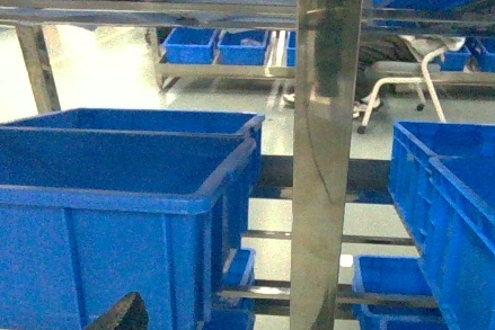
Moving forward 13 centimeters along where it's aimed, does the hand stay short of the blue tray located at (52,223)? yes
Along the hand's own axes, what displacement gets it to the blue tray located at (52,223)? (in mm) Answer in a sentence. In the gripper frame, the offset from the fingertips to the blue tray located at (52,223) is 247 millimeters left, 171 millimeters down and 299 millimeters forward.
